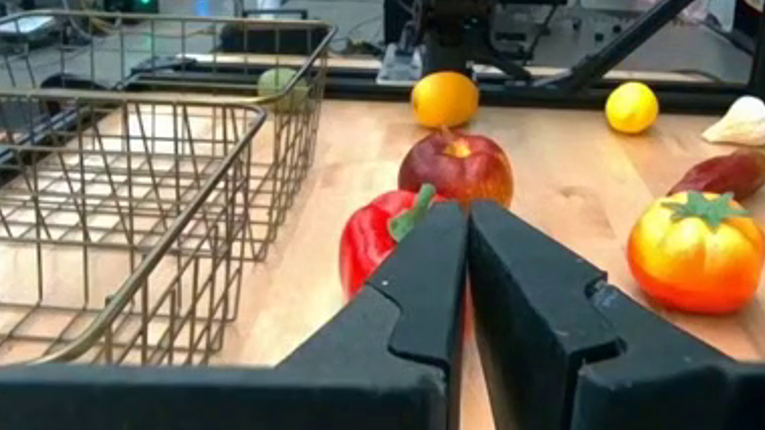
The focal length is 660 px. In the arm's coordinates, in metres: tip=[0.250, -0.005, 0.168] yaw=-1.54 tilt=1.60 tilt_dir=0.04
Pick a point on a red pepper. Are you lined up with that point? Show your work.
Red pepper: pixel (382, 223)
Spot straight below the gripper: below the picture
Offset right in the picture ≈ -0.019 m
Offset up in the picture ≈ 0.192 m
Picture right, in the arm's axes = (cos(yaw), sin(yaw)) = (cos(-1.54), sin(-1.54)) = (0.031, -1.000)
Picture up, in the arm's axes = (-sin(yaw), cos(yaw)) = (1.000, 0.031)
Move = offset right * picture right + offset up * picture up = -0.019 * (0.031, -1.000) + 0.192 * (1.000, 0.031) = (0.191, 0.025) m
Target = tip + move = (0.250, -0.005) + (0.191, 0.025) = (0.441, 0.020) m
Distance to move = sqrt(0.191^2 + 0.025^2) = 0.193 m
Lined up (within 0.02 m)? 0.193 >= 0.02, so no
